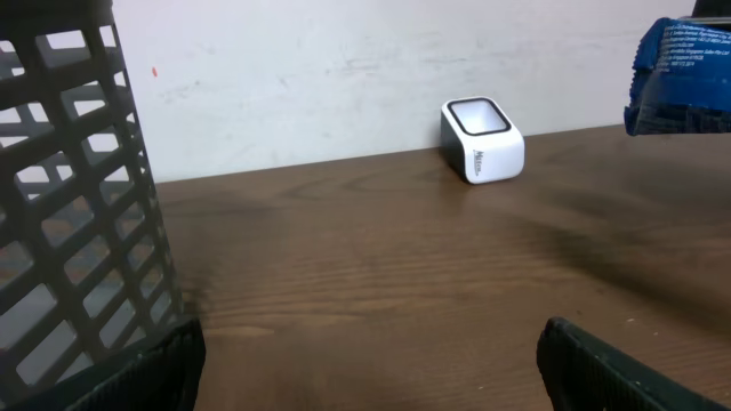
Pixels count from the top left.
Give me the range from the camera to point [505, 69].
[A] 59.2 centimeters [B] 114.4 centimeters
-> [A] 59.2 centimeters
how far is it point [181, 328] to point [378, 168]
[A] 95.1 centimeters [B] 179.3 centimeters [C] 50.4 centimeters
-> [C] 50.4 centimeters
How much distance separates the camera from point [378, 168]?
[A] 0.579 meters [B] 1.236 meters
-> [A] 0.579 meters
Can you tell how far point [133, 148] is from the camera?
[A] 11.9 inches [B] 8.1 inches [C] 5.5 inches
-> [B] 8.1 inches
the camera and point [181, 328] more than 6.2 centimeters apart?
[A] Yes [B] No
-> [A] Yes
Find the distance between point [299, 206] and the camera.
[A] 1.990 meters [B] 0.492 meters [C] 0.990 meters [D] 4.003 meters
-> [B] 0.492 meters
